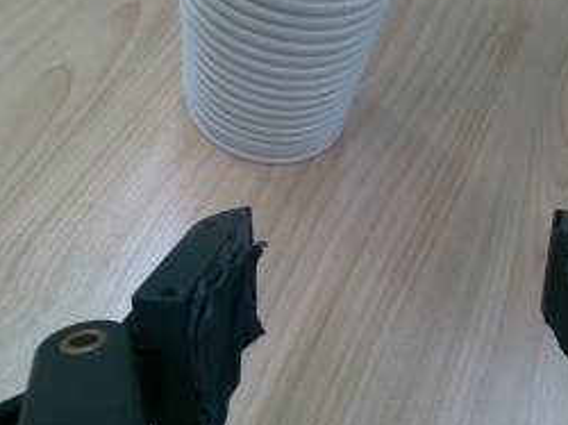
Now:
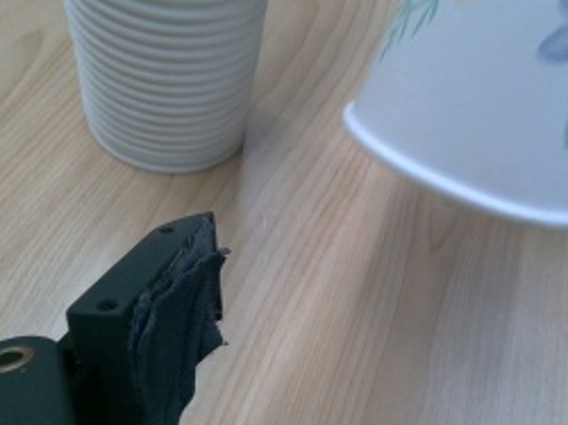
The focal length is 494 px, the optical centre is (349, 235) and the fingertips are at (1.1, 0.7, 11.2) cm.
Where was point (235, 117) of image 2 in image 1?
[337, 111]
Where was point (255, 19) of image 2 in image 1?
[375, 12]
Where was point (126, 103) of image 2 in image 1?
[232, 93]
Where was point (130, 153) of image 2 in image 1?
[230, 141]
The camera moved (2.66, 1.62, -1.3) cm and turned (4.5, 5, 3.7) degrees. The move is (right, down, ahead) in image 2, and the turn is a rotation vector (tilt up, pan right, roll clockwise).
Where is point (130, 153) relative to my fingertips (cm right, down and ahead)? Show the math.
Same point in image 1: (230, 141)
Lens distortion: small
With the camera's turn undone = (230, 141) rotated by (-4.5, -5, -3.7) degrees = (180, 188)
Parallax in x = 180 − 130 = 50 px
Pixels from centre = 180 − 349 = -169 px
Depth = (focal length × move right − pixels from centre × move ahead) ÷ parallax = (494 × 2.66 − (-169) × (-1.3)) ÷ 50 = (1314.04 − 219.7) ÷ 50 = 1094.34 ÷ 50 = 21.9 cm
Right of the camera = (x − centre x) × depth ÷ focal length = (130 − 349) × 21.9 ÷ 494 = -9.7 cm
Down from the camera = (y − centre y) × depth ÷ focal length = (153 − 235) × 21.9 ÷ 494 = -3.6 cm
From the fingertips = (right, down, depth) − fingertips = (-9.7, -3.6, 21.9) − (1.1, 0.7, 11.2) = (-10.8, -4.3, 10.7) cm
If I closed now, would that point be between the fingertips? no
